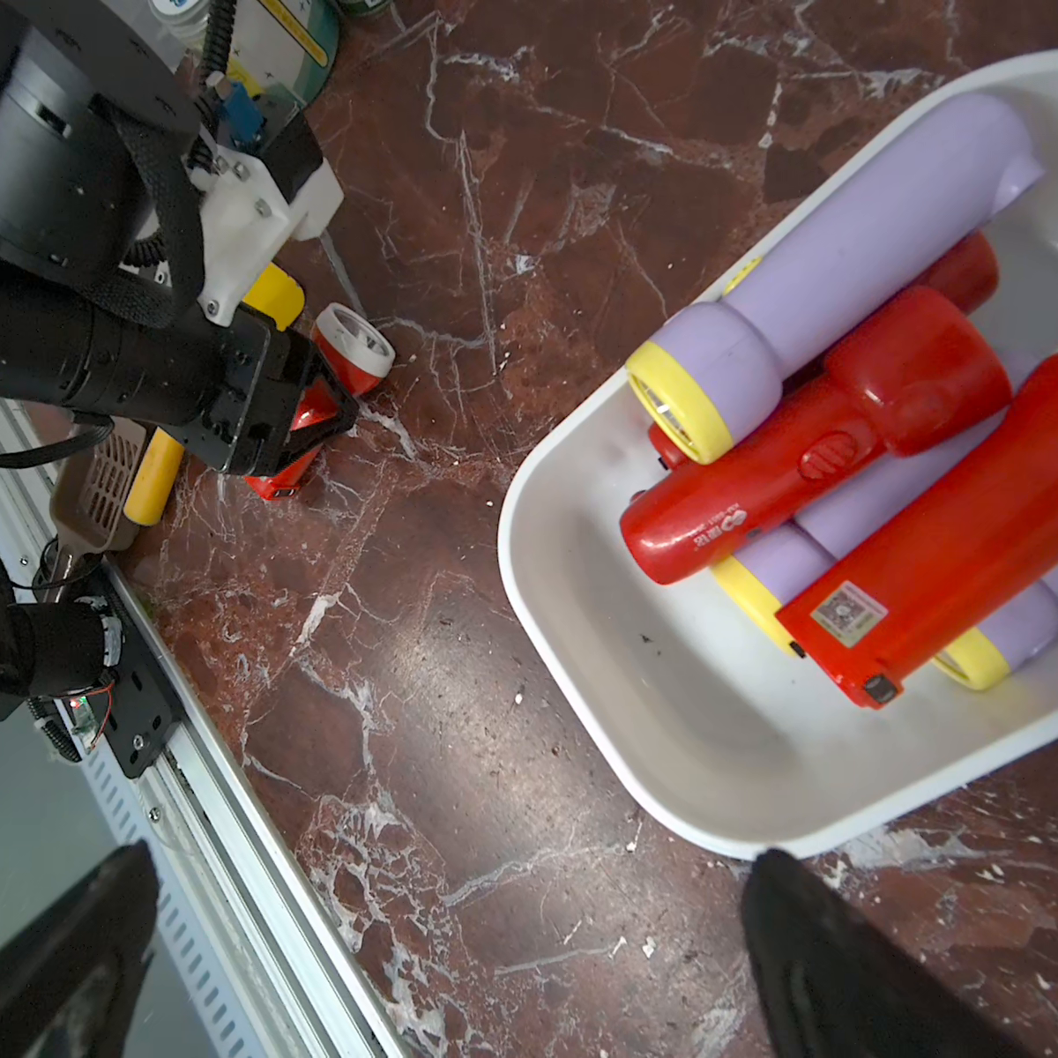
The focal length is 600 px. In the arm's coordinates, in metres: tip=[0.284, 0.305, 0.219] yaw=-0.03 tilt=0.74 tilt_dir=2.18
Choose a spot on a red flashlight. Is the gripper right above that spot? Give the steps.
Red flashlight: at (913, 380)
Where the gripper would land: (656, 698)
Gap right in the picture ≈ 0.089 m
Gap up in the picture ≈ 0.104 m
Picture right, in the arm's axes = (cos(yaw), sin(yaw)) = (cos(-0.03), sin(-0.03)) = (1.000, -0.030)
Picture up, in the arm's axes = (-sin(yaw), cos(yaw)) = (0.030, 1.000)
Move = gap right × picture right + gap up × picture up = 0.089 × (1.000, -0.030) + 0.104 × (0.030, 1.000) = (0.092, 0.101) m
New position = tip + move = (0.284, 0.305) + (0.092, 0.101) = (0.376, 0.406) m
Distance to move = √(0.092² + 0.101²) = 0.137 m
Lined up (within 0.02 m)? 0.137 ≥ 0.02, so no
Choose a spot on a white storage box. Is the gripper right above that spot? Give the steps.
White storage box: at (795, 751)
Where the gripper would land: (656, 698)
Gap right in the picture ≈ 0.054 m
Gap up in the picture ≈ -0.016 m
Picture right, in the arm's axes = (cos(yaw), sin(yaw)) = (cos(-0.03), sin(-0.03)) = (1.000, -0.030)
Picture up, in the arm's axes = (-sin(yaw), cos(yaw)) = (0.030, 1.000)
Move = gap right × picture right + gap up × picture up = 0.054 × (1.000, -0.030) + (-0.016) × (0.030, 1.000) = (0.054, -0.018) m
New position = tip + move = (0.284, 0.305) + (0.054, -0.018) = (0.338, 0.287) m
Distance to move = √(0.054² + (-0.018)²) = 0.057 m
Lined up (within 0.02 m)? 0.057 ≥ 0.02, so no
